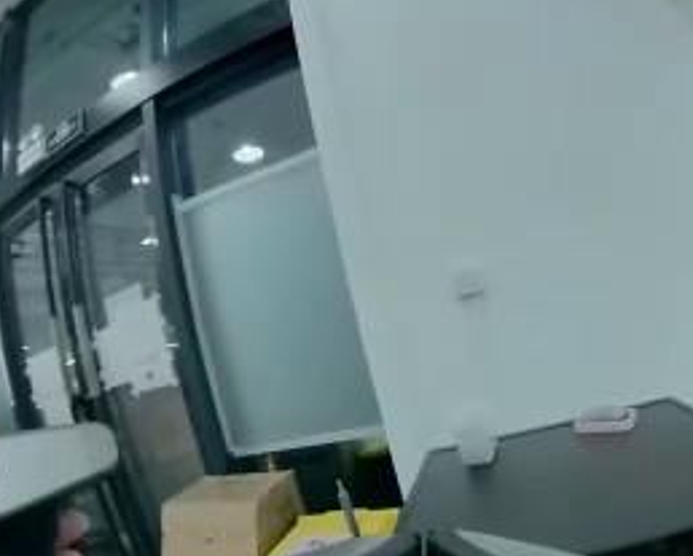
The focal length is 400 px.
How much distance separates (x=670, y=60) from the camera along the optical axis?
962 millimetres

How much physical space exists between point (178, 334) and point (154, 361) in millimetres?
257

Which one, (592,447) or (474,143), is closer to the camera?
(592,447)

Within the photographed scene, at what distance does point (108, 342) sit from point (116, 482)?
78.2 cm

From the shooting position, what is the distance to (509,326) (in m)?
1.107

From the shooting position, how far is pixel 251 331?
1.772 metres

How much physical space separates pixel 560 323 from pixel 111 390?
7.145 feet

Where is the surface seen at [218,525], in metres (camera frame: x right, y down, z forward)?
(-0.468, 0.825, 1.242)

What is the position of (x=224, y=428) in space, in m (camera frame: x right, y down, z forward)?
(-0.581, 0.677, 1.799)

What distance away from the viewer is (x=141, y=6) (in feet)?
6.871

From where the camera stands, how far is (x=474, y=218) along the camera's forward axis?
115.5 centimetres

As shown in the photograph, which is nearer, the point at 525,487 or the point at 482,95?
the point at 525,487

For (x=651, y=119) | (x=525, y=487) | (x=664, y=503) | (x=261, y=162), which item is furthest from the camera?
(x=261, y=162)

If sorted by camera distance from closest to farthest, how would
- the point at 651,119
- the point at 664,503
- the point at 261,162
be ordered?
the point at 664,503 < the point at 651,119 < the point at 261,162

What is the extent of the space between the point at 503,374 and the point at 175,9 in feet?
8.070

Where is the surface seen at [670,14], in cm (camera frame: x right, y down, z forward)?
(99.3, -91.3, 96.2)

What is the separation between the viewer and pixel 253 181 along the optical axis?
71.08 inches

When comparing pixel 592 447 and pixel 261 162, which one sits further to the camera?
pixel 261 162

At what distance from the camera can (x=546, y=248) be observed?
1.078 metres

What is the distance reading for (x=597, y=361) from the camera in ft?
3.309

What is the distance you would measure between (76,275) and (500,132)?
7.166ft

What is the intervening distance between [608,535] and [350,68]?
1.414 m

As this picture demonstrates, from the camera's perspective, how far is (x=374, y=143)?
1268 millimetres
